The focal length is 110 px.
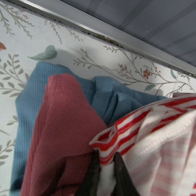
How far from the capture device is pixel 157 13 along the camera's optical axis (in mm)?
137

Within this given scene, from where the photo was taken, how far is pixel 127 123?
0.338 feet

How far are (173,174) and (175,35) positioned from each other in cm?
19.0

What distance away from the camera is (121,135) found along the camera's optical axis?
0.332 feet

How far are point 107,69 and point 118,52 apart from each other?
3.2cm

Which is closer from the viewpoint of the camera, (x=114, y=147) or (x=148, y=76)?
(x=114, y=147)

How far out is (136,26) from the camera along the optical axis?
16.5 cm

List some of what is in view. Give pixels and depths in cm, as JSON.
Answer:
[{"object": "blue garment", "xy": [28, 102], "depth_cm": 9.9}]

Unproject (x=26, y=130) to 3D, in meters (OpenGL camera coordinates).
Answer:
(-0.061, -0.026, -0.102)

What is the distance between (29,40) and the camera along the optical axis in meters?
0.118

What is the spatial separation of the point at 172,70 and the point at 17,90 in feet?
0.818

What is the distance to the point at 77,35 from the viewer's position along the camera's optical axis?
0.451 ft

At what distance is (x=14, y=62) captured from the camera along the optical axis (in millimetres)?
112

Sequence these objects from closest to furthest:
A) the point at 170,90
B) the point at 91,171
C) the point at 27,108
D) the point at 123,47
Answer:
1. the point at 91,171
2. the point at 27,108
3. the point at 123,47
4. the point at 170,90

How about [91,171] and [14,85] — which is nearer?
[91,171]

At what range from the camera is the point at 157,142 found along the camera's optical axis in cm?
8.8

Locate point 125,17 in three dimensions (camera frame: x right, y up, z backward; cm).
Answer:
(4.1, 10.9, -15.3)

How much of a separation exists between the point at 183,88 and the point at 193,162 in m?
0.189
